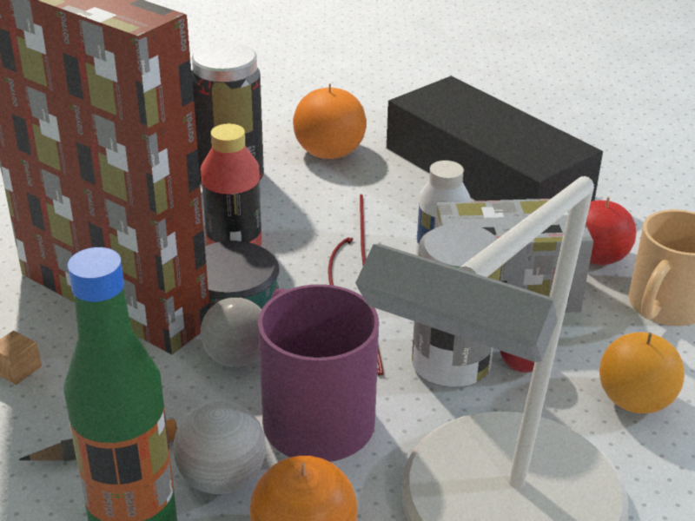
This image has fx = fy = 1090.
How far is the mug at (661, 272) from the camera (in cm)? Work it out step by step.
Actual size ≈ 10.0 cm
Edges: (661, 210), (661, 323)
Apparent size = 323 - 210 = 113 px
Distance = focal length × actual size / apparent size = 1090 × 10.0 / 113 = 96.5 cm
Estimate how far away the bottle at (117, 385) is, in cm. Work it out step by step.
Actual size ≈ 5.9 cm
Edges: (64, 392), (161, 380)
Apparent size = √((161 - 64)² + (392 - 380)²) = 98 px
Distance = focal length × actual size / apparent size = 1090 × 5.9 / 98 = 65.6 cm
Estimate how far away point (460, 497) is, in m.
0.770
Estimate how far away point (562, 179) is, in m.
1.058
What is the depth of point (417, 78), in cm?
134.0
